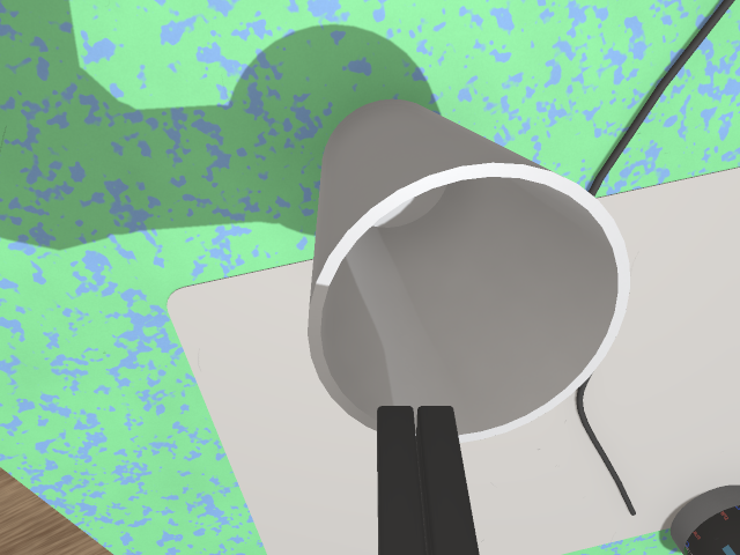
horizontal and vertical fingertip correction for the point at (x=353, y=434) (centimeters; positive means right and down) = (-1.9, 12.0)
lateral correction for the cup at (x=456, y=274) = right
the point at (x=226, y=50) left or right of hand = left
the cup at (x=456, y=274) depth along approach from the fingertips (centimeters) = 7.9
